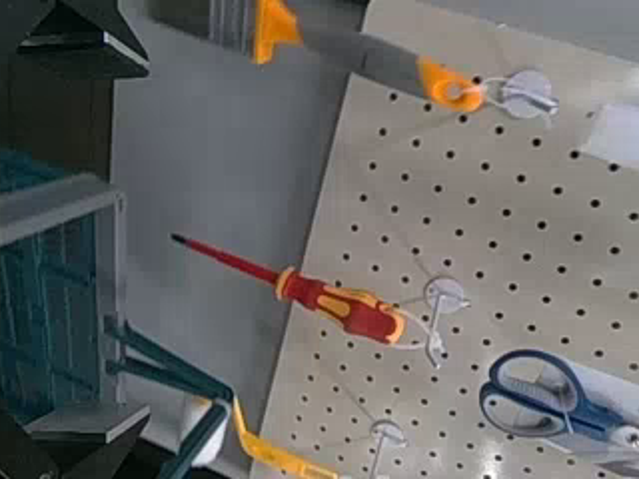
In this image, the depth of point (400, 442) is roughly 0.432m.
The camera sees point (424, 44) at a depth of 0.318m.
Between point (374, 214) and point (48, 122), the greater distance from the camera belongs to point (48, 122).
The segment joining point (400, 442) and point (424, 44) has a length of 0.371m.
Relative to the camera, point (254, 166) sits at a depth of 0.435m.
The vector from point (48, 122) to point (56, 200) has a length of 0.234m.
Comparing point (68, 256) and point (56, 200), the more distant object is point (68, 256).
